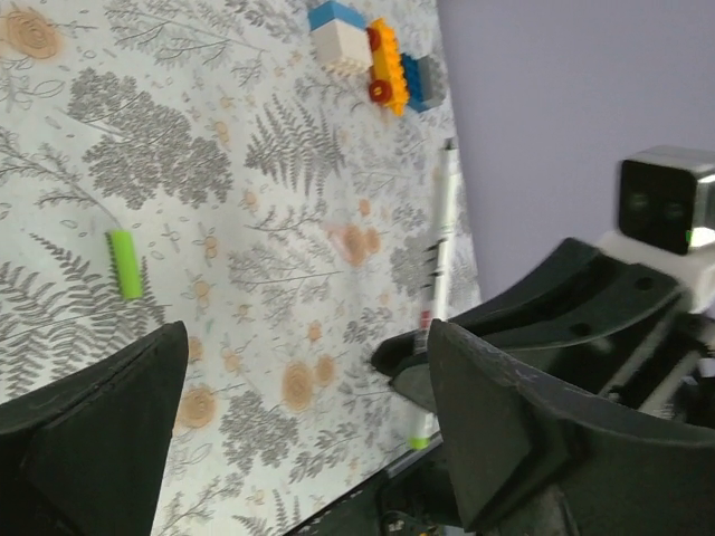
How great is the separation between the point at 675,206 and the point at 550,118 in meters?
0.63

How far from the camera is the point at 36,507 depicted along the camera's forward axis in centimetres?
6.3

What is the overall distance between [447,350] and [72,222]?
236mm

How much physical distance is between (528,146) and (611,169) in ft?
0.42

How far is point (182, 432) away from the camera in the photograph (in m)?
0.30

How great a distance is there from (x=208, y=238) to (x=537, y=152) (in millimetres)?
627

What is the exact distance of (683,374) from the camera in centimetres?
20.6

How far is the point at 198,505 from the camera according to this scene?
0.31 metres

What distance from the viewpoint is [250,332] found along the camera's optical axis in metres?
0.37

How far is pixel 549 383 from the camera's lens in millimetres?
97

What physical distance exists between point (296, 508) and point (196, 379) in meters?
0.15

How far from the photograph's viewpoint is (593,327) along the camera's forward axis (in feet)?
0.65

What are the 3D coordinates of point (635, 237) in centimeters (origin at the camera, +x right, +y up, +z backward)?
(13.4, 1.5, -24.5)

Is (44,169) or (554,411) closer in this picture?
(554,411)

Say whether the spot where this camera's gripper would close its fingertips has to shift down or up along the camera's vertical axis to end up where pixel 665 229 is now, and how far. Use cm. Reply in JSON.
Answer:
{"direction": "up", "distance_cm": 3.8}

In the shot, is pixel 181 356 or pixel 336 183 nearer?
pixel 181 356

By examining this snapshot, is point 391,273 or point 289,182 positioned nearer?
point 289,182

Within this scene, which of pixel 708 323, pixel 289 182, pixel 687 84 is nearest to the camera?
pixel 708 323

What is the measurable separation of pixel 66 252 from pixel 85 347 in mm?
55

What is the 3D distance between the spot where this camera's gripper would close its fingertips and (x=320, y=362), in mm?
299

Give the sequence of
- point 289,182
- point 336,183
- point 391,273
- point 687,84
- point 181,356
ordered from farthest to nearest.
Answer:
point 687,84 → point 391,273 → point 336,183 → point 289,182 → point 181,356

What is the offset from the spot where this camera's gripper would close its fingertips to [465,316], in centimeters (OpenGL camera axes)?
(6.2, -0.1, -7.0)

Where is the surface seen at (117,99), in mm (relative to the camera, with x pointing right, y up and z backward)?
(-156, 110, -300)

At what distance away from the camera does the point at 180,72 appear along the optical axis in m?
0.35

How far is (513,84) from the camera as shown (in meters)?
0.82

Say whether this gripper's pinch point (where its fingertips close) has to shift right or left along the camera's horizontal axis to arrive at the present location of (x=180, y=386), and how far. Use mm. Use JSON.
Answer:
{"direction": "left", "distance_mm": 35}

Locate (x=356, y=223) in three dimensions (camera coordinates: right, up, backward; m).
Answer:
(-0.002, 0.048, -0.527)
